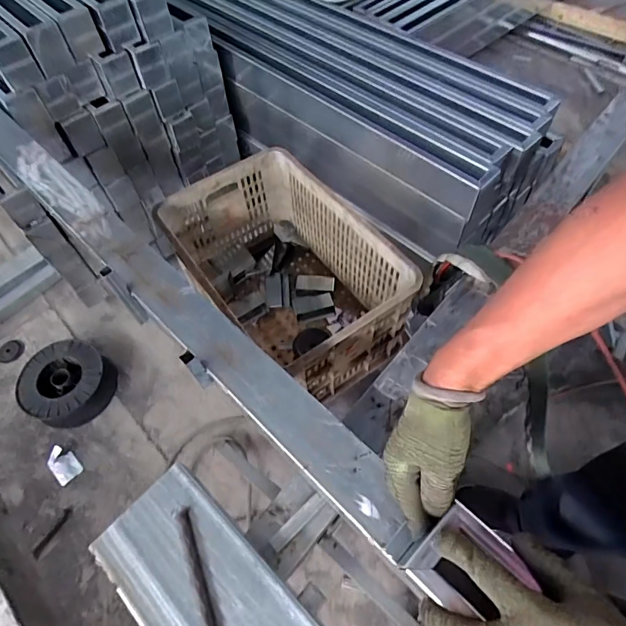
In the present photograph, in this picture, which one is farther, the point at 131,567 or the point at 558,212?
the point at 558,212

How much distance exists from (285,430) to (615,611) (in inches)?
14.60

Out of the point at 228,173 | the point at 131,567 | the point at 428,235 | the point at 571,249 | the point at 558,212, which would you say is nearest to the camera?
the point at 571,249

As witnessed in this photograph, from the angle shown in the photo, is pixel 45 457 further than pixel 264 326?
Yes

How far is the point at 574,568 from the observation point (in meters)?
1.086

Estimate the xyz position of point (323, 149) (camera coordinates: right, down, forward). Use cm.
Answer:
(2.9, -47.2, 124.9)

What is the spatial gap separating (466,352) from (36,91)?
1138 mm

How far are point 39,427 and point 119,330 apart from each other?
375 mm

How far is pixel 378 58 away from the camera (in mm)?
1210

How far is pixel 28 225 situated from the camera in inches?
45.22

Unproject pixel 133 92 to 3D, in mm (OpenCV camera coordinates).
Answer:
(-470, -577, 1133)

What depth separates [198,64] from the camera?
123.1 cm

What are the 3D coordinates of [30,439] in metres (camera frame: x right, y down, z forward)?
(-0.846, 0.379, 1.296)

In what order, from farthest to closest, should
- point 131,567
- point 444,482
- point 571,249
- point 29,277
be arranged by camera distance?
point 29,277
point 131,567
point 444,482
point 571,249

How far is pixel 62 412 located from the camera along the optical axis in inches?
49.60

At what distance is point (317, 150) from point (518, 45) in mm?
1705

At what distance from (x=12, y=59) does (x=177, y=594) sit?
43.49 inches

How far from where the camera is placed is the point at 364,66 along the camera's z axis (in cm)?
118.4

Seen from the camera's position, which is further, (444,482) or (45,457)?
(45,457)

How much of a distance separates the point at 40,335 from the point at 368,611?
131.2 centimetres

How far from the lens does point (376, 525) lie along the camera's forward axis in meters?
0.513

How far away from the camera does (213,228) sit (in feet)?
3.582

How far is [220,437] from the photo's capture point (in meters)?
1.294
